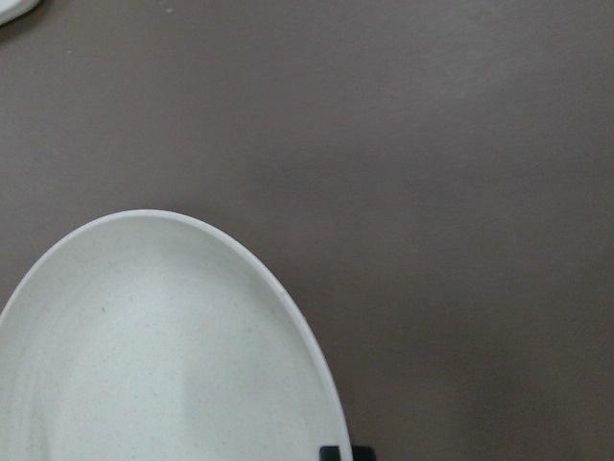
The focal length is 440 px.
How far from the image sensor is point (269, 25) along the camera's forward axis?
23.2 centimetres

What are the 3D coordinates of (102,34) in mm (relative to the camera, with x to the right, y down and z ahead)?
(-126, -119, 270)

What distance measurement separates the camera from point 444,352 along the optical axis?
177mm

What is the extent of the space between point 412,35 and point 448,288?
117 mm

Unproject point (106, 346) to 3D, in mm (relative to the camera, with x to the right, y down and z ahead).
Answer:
(-100, 58, 219)

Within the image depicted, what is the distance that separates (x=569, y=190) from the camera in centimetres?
17.3

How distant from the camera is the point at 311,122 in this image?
0.21m

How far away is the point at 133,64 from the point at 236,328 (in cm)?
16.8

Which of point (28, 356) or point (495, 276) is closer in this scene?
point (495, 276)

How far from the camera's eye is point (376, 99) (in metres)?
0.21

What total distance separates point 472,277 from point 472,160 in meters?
0.05

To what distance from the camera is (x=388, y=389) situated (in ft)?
0.59

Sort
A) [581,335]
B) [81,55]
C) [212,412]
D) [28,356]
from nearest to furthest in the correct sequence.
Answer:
[581,335], [212,412], [28,356], [81,55]

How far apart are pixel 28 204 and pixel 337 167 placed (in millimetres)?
191

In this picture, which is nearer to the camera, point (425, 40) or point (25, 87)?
point (425, 40)

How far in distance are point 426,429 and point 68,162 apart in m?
0.24

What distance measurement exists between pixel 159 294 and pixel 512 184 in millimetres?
164

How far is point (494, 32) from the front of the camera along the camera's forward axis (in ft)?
0.64

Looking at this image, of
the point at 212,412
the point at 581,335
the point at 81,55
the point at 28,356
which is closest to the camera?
the point at 581,335

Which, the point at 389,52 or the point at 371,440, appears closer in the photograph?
the point at 371,440

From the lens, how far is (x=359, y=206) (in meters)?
0.20

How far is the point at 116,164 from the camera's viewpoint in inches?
9.80

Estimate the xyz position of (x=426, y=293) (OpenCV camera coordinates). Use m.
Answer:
(0.049, 0.027, 0.183)
